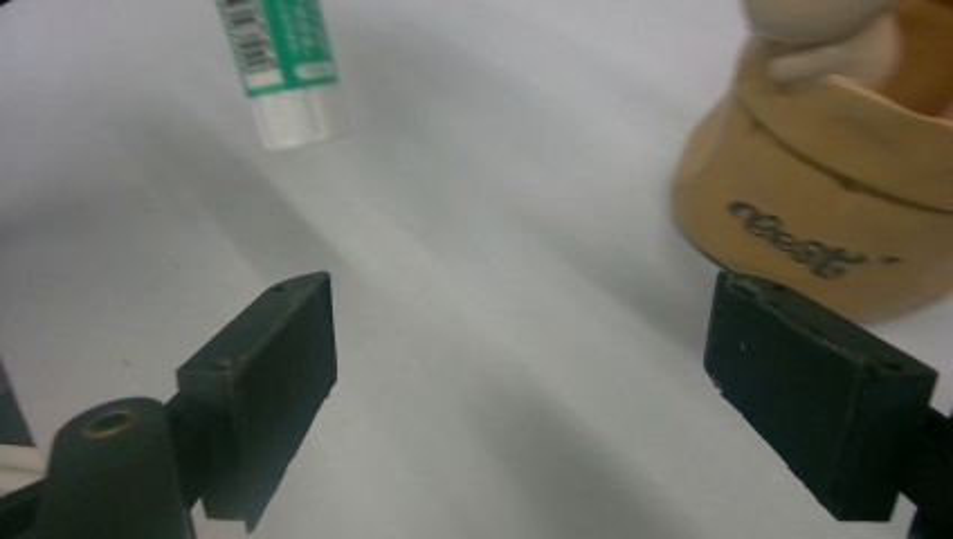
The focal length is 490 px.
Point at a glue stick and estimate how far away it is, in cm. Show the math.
Position in the image: (275, 32)
Edges: (243, 79), (329, 52)
Size in pixels = sqrt((329 - 243)^2 + (79 - 52)^2) = 90 px
Physical size ≈ 2.2 cm
Depth = focal length * physical size / size in pixels = 490 * 2.2 / 90 = 12.0 cm
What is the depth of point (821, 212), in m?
0.115
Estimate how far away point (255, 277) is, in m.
0.190
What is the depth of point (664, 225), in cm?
17.4
